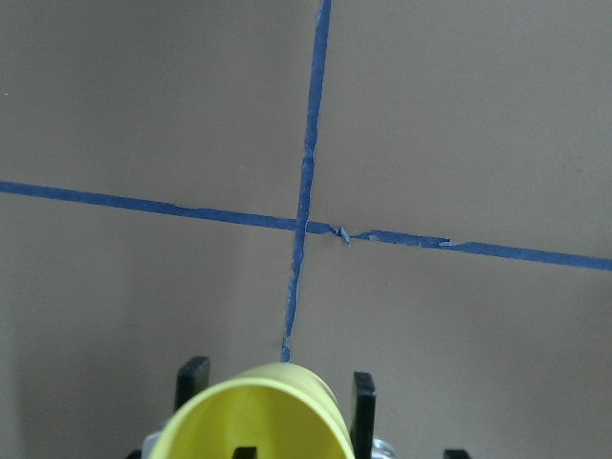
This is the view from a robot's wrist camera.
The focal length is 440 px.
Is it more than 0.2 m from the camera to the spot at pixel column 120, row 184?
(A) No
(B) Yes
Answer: B
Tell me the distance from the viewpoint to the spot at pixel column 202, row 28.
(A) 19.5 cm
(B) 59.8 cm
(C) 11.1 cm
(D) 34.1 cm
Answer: D
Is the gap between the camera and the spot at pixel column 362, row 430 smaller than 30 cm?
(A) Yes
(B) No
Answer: A
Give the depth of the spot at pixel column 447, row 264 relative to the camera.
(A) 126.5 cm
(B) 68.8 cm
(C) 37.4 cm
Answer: C
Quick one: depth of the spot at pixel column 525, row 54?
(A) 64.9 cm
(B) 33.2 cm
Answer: B
